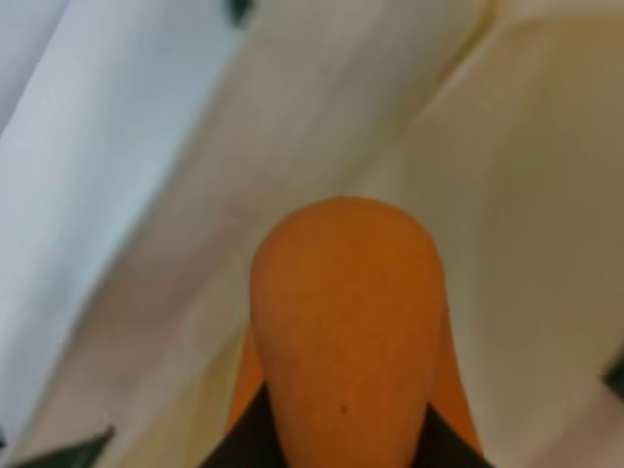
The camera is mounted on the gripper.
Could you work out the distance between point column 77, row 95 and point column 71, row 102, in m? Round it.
Approximately 0.01 m.
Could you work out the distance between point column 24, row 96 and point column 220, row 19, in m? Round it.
Approximately 0.26 m.
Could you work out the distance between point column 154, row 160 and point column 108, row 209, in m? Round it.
Approximately 0.06 m.
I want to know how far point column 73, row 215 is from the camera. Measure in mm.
Approximately 489 mm.
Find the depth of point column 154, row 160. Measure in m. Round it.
Approximately 0.44 m.
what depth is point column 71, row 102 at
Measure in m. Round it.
Approximately 0.52 m.
